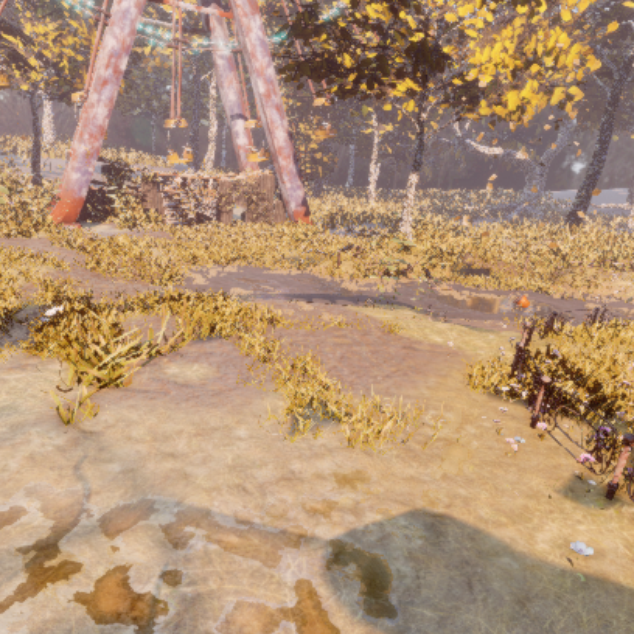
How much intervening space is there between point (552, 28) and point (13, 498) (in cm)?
2554

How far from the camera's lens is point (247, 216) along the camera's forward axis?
35636 millimetres

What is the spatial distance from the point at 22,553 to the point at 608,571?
20.7ft

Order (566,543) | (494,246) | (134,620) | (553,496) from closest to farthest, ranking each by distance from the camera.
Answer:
(134,620) < (566,543) < (553,496) < (494,246)

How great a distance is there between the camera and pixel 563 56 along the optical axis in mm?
23869

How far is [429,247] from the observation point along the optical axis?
27.5 meters

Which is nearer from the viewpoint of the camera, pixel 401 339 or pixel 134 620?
pixel 134 620

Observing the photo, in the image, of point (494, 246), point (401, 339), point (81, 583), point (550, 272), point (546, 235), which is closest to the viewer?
point (81, 583)

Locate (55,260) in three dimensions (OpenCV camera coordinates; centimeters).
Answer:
(-866, -180, 1649)

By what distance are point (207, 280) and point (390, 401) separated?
1329 centimetres

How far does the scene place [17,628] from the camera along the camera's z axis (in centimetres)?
400

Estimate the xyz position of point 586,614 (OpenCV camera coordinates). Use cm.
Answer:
(268, 297, 473)

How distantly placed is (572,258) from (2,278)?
25563 millimetres

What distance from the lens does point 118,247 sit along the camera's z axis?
20.4 metres

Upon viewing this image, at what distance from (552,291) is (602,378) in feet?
45.3

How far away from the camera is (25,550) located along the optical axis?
4.88 meters

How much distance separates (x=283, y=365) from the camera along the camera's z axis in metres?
10.3

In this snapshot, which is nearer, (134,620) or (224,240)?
(134,620)

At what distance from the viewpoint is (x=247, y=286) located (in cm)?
1981

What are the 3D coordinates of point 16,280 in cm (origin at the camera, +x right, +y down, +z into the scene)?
(-894, -102, 1473)

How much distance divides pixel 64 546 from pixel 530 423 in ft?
24.1

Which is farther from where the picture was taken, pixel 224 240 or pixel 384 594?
pixel 224 240

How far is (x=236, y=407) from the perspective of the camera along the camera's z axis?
27.2 feet
